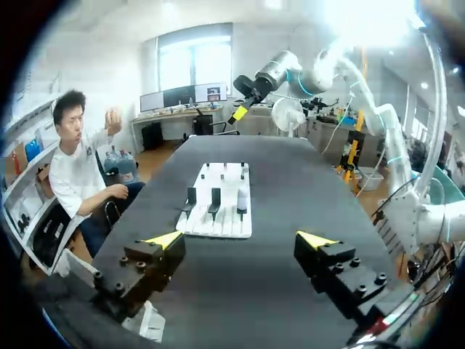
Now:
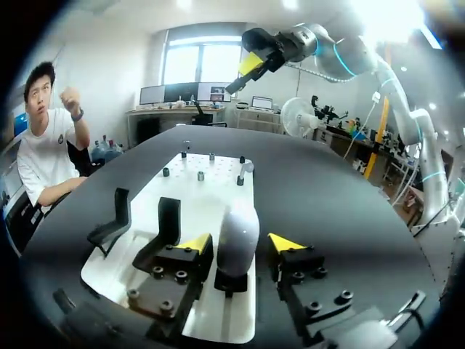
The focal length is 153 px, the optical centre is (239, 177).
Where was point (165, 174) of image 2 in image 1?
[202, 178]
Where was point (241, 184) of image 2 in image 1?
[243, 178]
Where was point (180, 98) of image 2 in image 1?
[180, 102]
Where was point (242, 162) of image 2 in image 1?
[242, 165]
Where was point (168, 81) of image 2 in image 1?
[165, 87]
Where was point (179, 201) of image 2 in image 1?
[220, 189]
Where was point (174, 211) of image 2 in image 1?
[218, 193]
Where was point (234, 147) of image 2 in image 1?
[237, 154]
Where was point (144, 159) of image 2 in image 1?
[181, 169]
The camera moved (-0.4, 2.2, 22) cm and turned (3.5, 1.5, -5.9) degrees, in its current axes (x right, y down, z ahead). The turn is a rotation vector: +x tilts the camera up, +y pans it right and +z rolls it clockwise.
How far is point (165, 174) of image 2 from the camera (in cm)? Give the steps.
In image 1: (202, 178)
Lens distortion: too large to triangulate
Depth: about 22.2 cm
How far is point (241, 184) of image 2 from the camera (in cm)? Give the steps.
In image 1: (243, 178)
Lens distortion: small
Without the rotation = (243, 178) rotated by (-3.5, -1.5, 5.9) degrees = (238, 188)
Parallax in y = 188 - 184 = 4 px, too small to triangulate
Depth: about 22.2 cm
